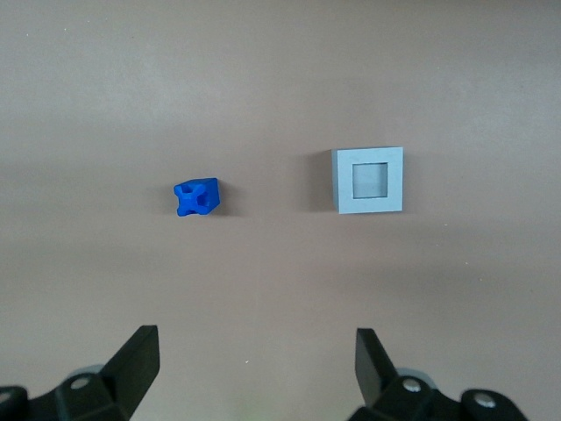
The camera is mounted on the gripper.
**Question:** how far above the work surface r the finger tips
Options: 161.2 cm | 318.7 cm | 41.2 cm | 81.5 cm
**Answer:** 41.2 cm

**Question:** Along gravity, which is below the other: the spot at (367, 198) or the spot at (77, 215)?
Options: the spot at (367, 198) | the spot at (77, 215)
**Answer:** the spot at (77, 215)

